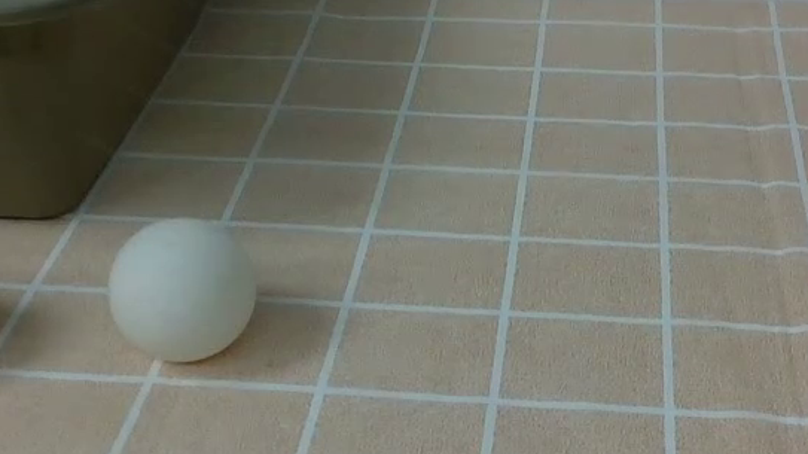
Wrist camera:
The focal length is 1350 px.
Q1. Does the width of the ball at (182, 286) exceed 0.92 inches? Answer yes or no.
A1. yes

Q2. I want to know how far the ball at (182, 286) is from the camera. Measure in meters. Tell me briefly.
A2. The distance from the camera to the ball at (182, 286) is 0.363 meters.

